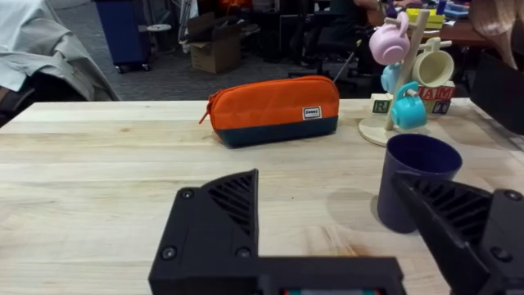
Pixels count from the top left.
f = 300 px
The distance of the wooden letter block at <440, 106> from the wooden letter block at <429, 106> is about 0.023 m.
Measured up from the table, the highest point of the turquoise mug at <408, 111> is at 0.104 m.
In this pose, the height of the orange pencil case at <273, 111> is 0.095 m.
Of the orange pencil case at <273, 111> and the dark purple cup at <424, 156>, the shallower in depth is the dark purple cup.
